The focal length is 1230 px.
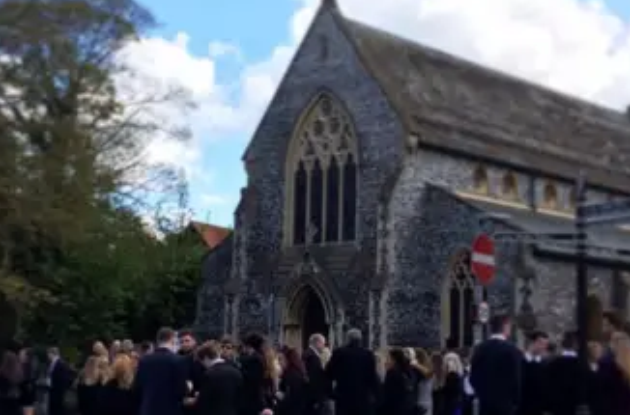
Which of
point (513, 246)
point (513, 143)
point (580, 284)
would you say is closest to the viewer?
point (580, 284)

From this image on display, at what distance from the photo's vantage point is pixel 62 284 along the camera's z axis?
38.8 metres

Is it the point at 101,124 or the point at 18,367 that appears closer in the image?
the point at 18,367

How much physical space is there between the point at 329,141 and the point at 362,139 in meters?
1.68

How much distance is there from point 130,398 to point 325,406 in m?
3.71

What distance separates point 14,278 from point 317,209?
10.9 metres

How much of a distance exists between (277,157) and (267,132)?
1.02 meters

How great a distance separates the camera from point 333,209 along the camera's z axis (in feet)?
134

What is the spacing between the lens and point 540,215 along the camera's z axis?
4338 cm

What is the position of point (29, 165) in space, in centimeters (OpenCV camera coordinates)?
(-817, -122, 3521)

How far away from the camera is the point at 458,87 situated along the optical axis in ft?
148

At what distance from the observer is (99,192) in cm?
3726

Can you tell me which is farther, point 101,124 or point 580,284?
point 101,124

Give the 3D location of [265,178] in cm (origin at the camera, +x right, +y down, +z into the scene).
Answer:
(-169, -100, 4227)

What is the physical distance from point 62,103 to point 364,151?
9.63 metres

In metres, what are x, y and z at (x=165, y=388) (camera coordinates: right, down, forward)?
(-1.55, 1.88, 12.77)

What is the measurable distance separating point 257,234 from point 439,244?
279 inches

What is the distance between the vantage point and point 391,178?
38455 mm

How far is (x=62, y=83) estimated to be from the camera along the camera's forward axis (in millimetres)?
37258

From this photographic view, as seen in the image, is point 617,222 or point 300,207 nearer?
point 617,222

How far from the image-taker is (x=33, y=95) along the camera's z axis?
117 ft

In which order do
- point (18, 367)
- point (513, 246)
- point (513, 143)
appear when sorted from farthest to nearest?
1. point (513, 143)
2. point (513, 246)
3. point (18, 367)

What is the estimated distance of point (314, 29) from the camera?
137 feet
